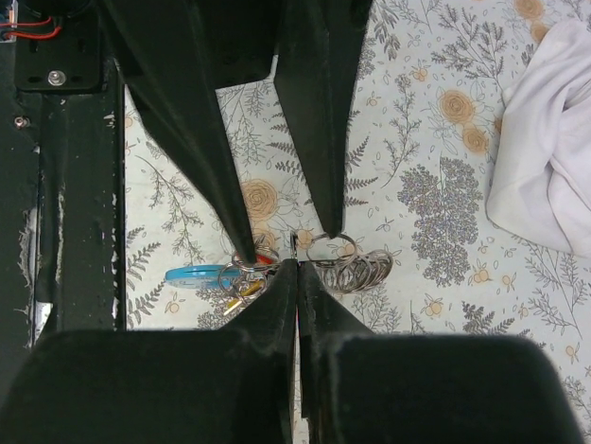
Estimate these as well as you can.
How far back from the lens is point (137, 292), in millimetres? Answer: Around 305 millimetres.
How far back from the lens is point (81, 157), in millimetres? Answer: Around 323 millimetres.
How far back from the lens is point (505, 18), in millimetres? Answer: Around 427 millimetres.
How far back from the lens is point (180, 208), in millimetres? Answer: Around 325 millimetres.
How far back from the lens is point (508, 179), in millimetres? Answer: Around 343 millimetres.
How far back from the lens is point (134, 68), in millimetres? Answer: Around 119 millimetres.
